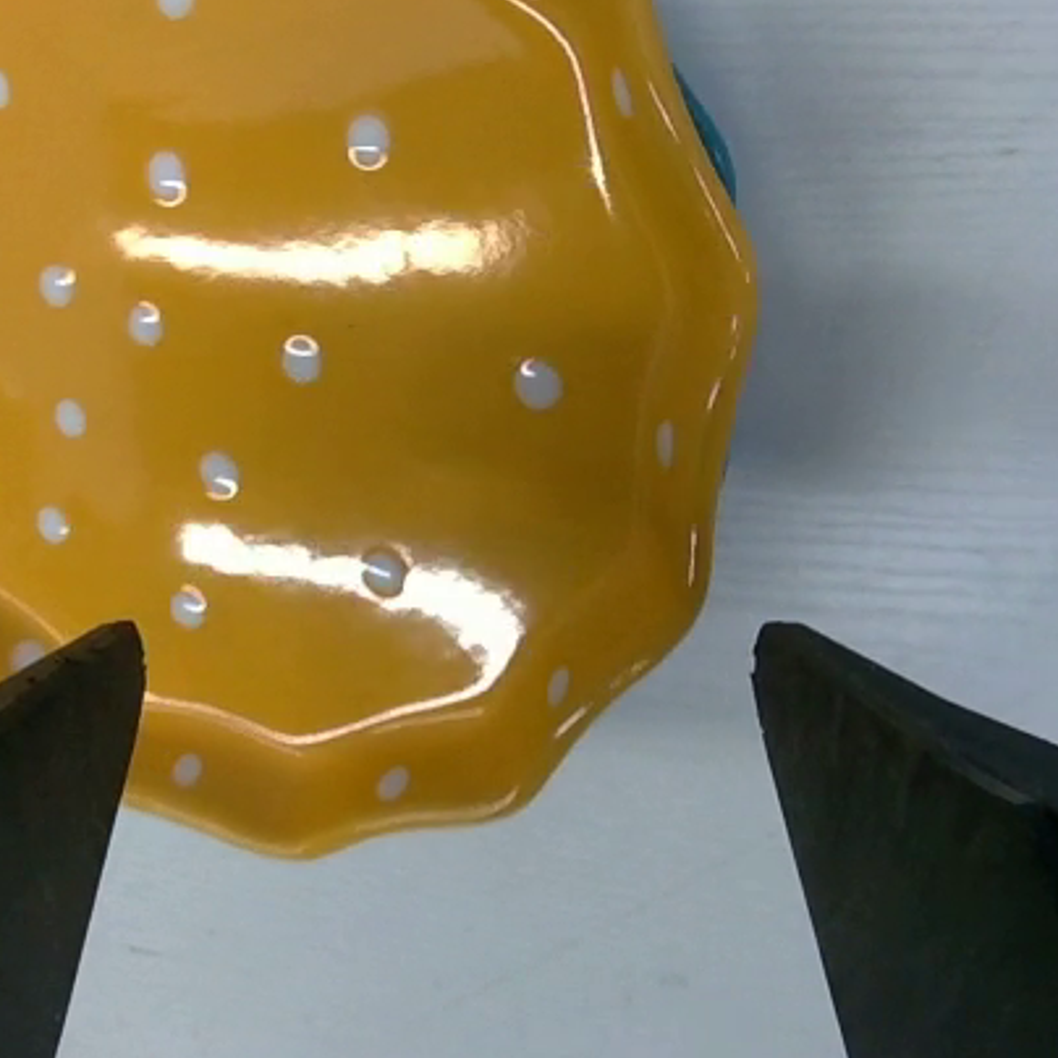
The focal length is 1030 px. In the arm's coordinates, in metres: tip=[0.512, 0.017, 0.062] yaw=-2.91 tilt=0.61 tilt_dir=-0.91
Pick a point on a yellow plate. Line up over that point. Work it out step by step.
Yellow plate: at (265, 257)
Spot straight below the gripper: (508, 551)
Error right in the image ≈ -0.047 m
Error up in the image ≈ 0.051 m
Image right, in the arm's axes = (cos(yaw), sin(yaw)) = (cos(-2.91), sin(-2.91)) = (-0.973, -0.230)
Image up, in the arm's axes = (-sin(yaw), cos(yaw)) = (0.230, -0.973)
Move = error right × image right + error up × image up = -0.047 × (-0.973, -0.230) + 0.051 × (0.230, -0.973) = (0.057, -0.039) m
Target = tip + move = (0.512, 0.017) + (0.057, -0.039) = (0.569, -0.022) m
Length of the move = √(0.057² + (-0.039)²) = 0.069 m
Lined up before moving (within 0.02 m)? 0.069 ≥ 0.02, so no
